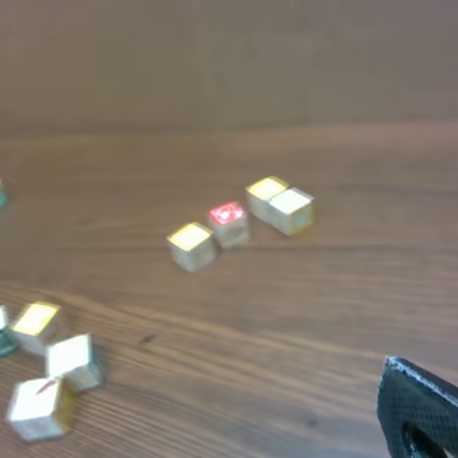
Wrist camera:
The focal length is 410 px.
Operator: A puck slides from the yellow block at column 37, row 316 horizontally toward the left border of the image. Will it go over the image's central vertical line?
Robot: No
Operator: To look directly at the pale block at column 71, row 363, should a person sharing the camera's viewpoint turn right or left?
Robot: Left
